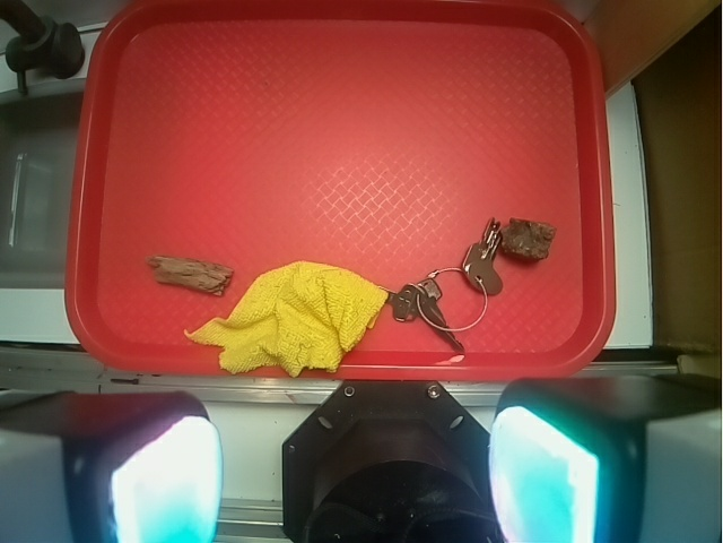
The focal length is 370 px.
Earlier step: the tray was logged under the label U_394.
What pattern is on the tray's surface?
a woven crosshatch texture
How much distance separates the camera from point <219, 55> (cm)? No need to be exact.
30 cm or so.
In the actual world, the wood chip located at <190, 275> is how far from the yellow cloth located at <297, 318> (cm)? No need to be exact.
Roughly 9 cm in a straight line.
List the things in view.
red tray, yellow cloth, keys on a ring, two brown chunks, gripper
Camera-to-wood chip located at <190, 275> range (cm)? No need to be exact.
I'd estimate 28 cm.
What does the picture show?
A tray seen from above holds a crumpled cloth, a ring of keys and two rough brown pieces, with the gripper at the bottom edge.
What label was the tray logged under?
U_394
